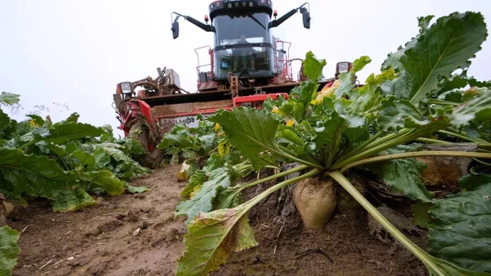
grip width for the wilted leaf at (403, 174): 109 millimeters.
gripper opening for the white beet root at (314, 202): 100 millimeters.
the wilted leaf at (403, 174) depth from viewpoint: 702 millimeters.
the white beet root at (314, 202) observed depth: 754 millimeters.
